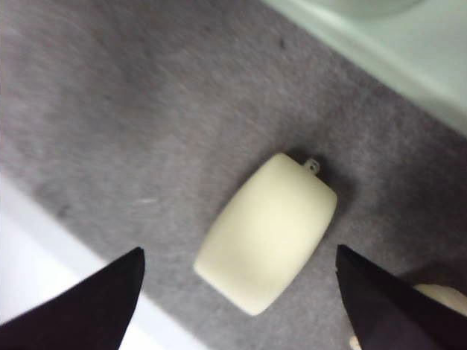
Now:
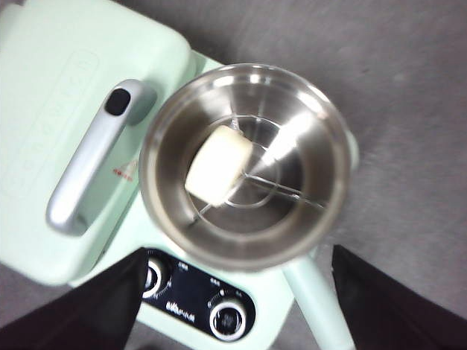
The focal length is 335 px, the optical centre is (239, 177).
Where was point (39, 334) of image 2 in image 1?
on the gripper
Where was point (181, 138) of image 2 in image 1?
out of view
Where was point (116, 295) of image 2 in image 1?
on the gripper
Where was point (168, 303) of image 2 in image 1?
out of view
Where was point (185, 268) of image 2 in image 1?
out of view
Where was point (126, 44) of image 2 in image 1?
out of view
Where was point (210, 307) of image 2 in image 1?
out of view
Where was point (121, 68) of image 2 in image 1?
out of view
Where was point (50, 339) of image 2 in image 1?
on the gripper
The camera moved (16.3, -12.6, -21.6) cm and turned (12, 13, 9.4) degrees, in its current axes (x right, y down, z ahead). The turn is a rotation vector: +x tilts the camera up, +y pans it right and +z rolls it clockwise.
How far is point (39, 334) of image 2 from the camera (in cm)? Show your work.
Match in image 1: it moves with the camera, so can't triangulate
Depth by eye ≈ 7.1 cm
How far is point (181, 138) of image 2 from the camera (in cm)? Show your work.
Match in image 1: out of view, so can't triangulate
Depth by eye ≈ 26.8 cm
